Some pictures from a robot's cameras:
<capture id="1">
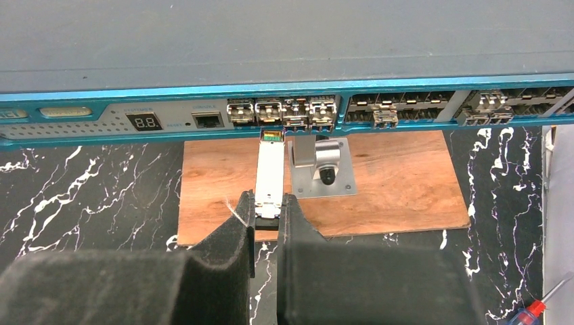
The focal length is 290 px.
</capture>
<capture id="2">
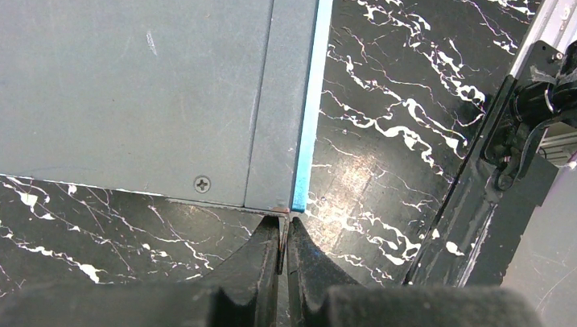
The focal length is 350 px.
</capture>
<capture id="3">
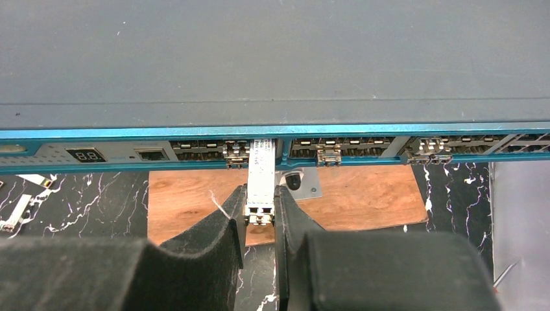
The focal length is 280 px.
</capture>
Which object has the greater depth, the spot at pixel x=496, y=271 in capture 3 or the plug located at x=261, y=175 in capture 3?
the spot at pixel x=496, y=271 in capture 3

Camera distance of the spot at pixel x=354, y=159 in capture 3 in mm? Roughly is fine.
173 mm

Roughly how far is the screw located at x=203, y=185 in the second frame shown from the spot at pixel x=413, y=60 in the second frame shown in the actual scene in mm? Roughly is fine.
447 mm

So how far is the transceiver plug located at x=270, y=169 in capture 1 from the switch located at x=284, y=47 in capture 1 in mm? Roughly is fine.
69 mm

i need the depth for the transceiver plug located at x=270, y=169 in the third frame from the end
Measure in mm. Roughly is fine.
146 mm

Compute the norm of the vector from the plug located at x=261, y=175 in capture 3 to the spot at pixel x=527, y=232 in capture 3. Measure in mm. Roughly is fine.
525 mm

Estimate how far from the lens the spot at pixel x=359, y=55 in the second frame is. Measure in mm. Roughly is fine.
474 mm

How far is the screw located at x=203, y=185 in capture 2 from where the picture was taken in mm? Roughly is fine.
112 mm

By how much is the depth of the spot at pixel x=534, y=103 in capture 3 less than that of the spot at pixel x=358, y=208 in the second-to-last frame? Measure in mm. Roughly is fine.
288 mm

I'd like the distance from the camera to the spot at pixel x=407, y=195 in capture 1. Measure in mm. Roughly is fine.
457 mm

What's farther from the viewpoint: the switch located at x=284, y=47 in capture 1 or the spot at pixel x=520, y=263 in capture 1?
the spot at pixel x=520, y=263 in capture 1

